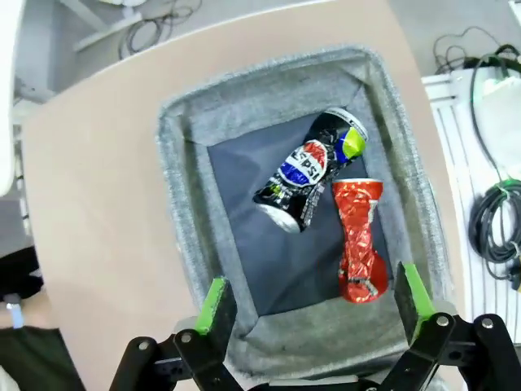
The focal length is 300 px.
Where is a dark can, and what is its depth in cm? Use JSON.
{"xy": [335, 140], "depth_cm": 27.4}
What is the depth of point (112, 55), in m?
1.234
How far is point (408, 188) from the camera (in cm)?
24.9
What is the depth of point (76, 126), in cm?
34.9
